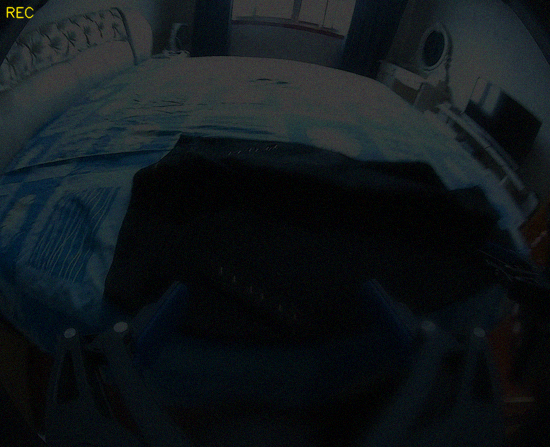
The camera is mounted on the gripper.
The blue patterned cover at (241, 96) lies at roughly 53.1 cm from the camera.
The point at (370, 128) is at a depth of 50.8 cm.
